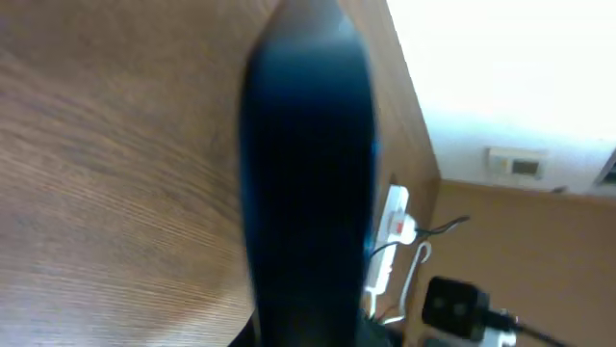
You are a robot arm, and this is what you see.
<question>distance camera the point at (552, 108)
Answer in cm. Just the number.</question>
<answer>59.2</answer>
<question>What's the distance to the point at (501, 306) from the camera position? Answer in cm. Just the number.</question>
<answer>82.7</answer>
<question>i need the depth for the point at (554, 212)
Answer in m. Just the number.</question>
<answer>0.857</answer>
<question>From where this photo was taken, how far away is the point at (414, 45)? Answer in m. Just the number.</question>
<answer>0.562</answer>
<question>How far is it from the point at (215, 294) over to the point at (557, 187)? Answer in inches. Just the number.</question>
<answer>37.4</answer>
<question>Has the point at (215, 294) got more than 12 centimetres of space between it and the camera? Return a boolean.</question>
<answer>True</answer>
